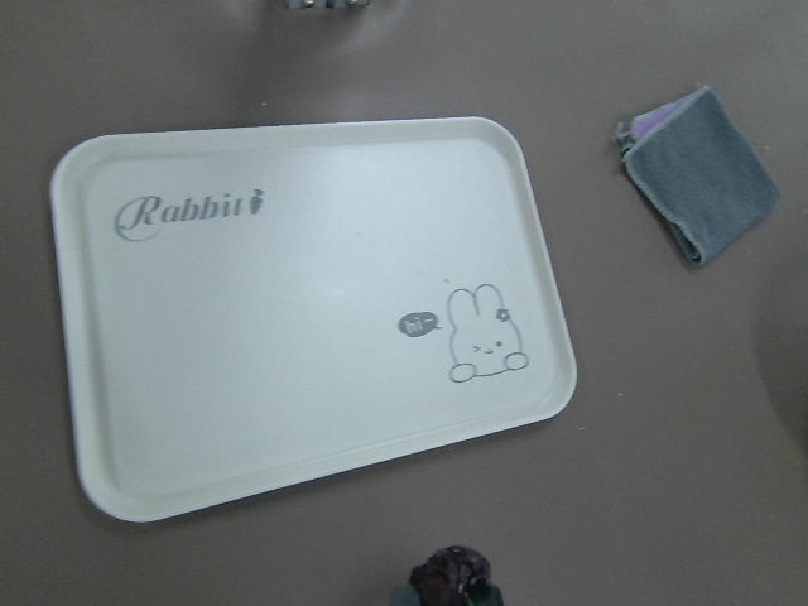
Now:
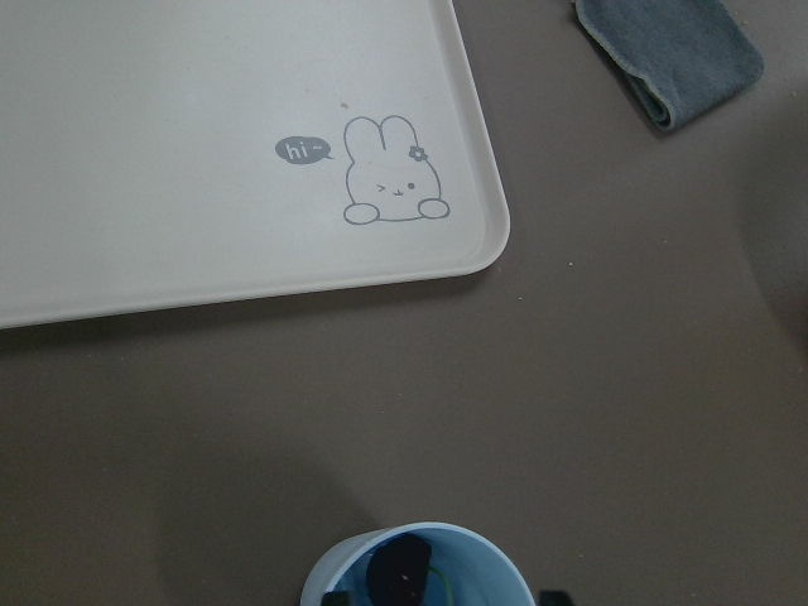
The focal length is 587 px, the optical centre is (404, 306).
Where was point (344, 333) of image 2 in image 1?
[455, 473]
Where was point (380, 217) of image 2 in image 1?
[476, 374]
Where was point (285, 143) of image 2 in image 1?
[405, 320]
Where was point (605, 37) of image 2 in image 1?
[649, 187]
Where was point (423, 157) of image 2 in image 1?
[507, 317]
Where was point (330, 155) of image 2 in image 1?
[438, 326]
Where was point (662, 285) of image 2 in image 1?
[692, 405]
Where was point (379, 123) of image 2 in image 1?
[473, 292]
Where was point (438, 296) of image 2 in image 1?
[522, 434]
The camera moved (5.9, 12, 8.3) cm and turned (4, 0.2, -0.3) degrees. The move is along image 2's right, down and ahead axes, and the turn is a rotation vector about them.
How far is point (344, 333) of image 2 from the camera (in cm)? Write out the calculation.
Match in image 1: (455, 473)
Lens distortion: small
With the camera's turn undone = (455, 473) rotated by (-4, -0.2, 0.3) degrees = (453, 518)
Disparity in y = 518 - 333 = 185 px
Pixels from centre = 518 - 306 = 212 px
Depth = (focal length × move down - pixels from centre × move ahead) / disparity = (587 × 12 - 212 × 8.3) / 185 = (7044 - 1759.6) / 185 = 5284.4 / 185 = 28.6 cm
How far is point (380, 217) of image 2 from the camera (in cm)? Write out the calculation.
Match in image 1: (476, 374)
Lens distortion: small
With the camera's turn undone = (476, 374) rotated by (-4, -0.2, 0.3) degrees = (474, 416)
Disparity in y = 416 - 217 = 199 px
Pixels from centre = 416 - 306 = 110 px
Depth = (focal length × move down - pixels from centre × move ahead) / disparity = (587 × 12 - 110 × 8.3) / 199 = (7044 - 913) / 199 = 6131 / 199 = 30.8 cm
